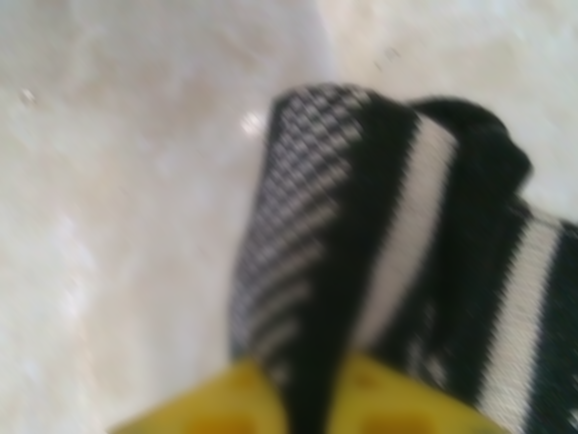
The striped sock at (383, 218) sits 3.8 centimeters from the gripper's fingertips.
